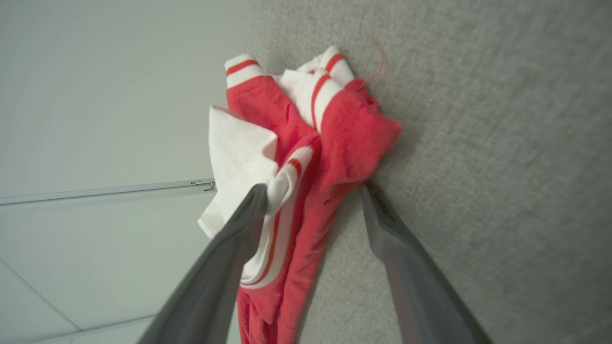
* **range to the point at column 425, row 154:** 7.6 centimetres
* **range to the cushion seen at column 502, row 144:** 5.8 centimetres
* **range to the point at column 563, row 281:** 5.4 centimetres
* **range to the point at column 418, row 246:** 7.1 centimetres
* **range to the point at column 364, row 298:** 11.5 centimetres
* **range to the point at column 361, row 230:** 10.5 centimetres
